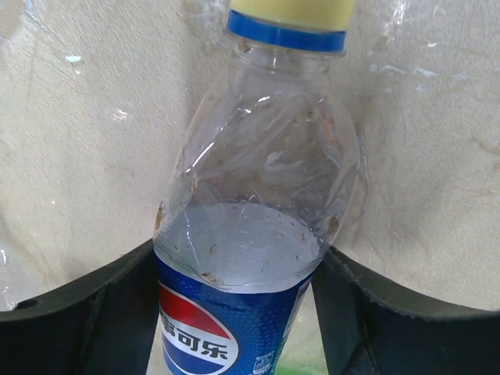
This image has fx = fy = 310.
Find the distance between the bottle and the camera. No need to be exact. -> Around 9 cm.
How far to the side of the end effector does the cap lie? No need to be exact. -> Right: 2 cm.
